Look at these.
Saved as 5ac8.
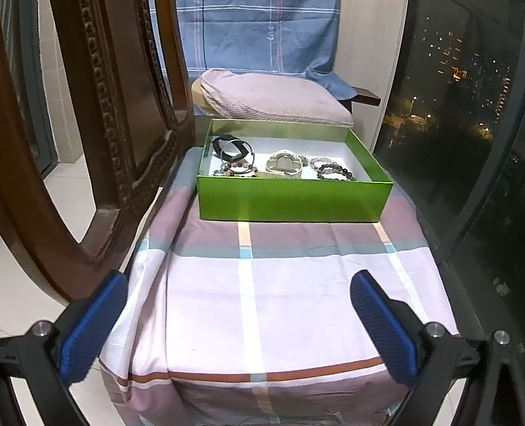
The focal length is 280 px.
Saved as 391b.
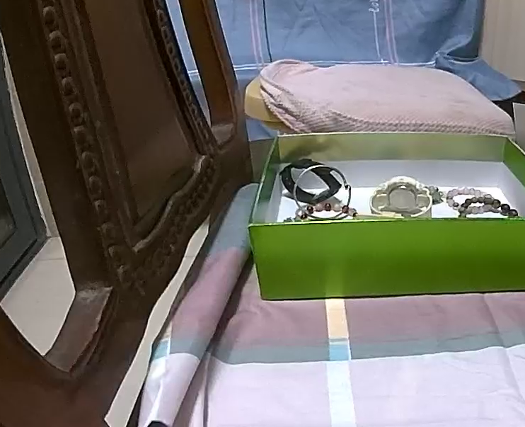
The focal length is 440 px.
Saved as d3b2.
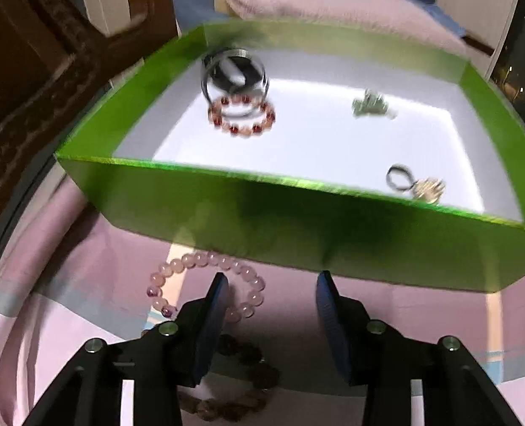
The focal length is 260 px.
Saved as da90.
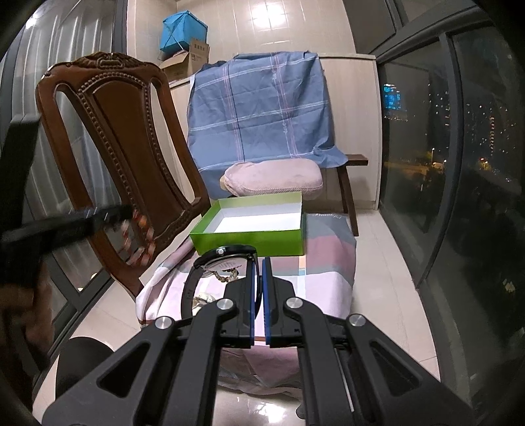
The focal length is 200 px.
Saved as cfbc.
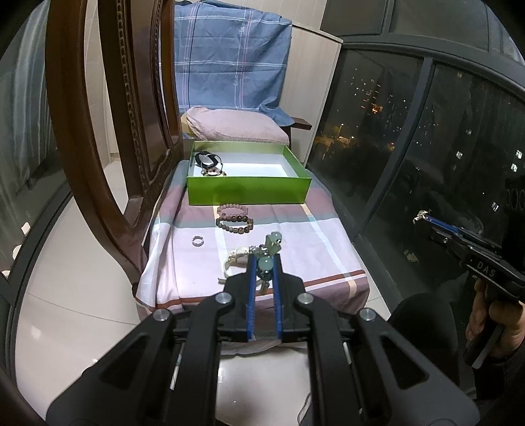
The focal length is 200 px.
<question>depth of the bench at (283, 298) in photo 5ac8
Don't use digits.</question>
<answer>Twenty-nine centimetres.</answer>
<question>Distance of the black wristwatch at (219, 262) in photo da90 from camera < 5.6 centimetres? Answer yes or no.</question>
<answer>No.</answer>
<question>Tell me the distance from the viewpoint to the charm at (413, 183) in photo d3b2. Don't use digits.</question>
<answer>Sixteen centimetres.</answer>
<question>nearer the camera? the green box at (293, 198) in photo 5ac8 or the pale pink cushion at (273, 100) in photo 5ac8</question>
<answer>The green box.</answer>
